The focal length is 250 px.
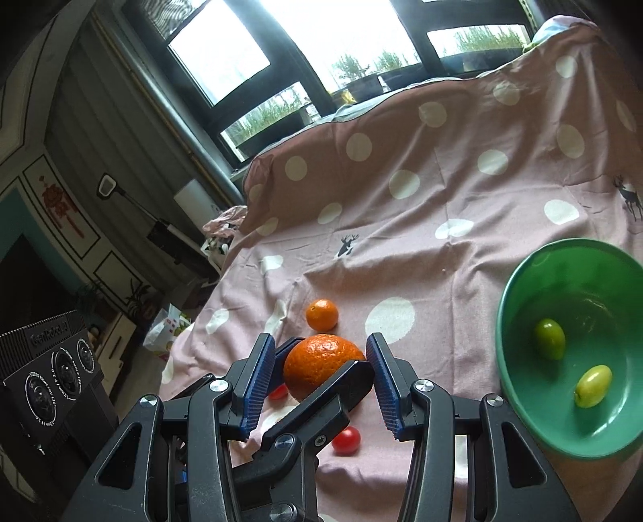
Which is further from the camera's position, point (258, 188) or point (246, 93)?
point (246, 93)

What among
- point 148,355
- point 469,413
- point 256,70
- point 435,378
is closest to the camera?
point 469,413

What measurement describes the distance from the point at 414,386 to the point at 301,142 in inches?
26.36

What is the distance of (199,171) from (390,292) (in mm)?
1243

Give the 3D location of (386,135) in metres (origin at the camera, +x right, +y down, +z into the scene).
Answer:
(0.155, -0.329, 0.499)

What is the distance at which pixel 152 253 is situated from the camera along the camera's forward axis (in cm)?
181.1

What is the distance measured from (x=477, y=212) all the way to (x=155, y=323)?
1.311 metres

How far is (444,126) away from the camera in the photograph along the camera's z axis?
1.387 ft

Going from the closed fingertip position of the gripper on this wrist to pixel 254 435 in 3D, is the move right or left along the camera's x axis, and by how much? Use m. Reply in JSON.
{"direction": "left", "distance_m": 0.079}

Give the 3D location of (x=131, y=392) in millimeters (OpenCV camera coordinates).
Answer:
(-1418, 878, 1297)

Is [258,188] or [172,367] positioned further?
[258,188]

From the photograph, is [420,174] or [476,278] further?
[420,174]

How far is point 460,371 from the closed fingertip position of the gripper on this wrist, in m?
0.161

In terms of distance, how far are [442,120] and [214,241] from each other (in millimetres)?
777

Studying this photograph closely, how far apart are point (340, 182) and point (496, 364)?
0.534 m

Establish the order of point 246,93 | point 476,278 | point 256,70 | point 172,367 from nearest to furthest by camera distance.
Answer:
point 476,278 → point 172,367 → point 256,70 → point 246,93

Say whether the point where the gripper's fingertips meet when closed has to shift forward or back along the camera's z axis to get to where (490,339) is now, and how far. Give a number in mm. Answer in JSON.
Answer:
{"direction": "forward", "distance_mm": 61}

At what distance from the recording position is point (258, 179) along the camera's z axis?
0.690 m

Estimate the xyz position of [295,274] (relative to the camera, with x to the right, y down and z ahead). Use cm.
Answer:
(-4.9, -0.2, 49.0)

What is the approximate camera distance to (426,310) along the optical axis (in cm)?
29.1

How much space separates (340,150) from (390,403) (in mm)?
600

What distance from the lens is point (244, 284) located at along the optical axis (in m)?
0.562

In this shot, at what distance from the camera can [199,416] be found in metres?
0.061

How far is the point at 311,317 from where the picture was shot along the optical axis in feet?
1.116

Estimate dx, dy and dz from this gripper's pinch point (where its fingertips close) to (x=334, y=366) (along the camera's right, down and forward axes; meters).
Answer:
(0.005, 0.006, -0.019)

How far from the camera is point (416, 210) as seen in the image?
40.8cm

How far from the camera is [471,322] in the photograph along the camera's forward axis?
0.719 feet
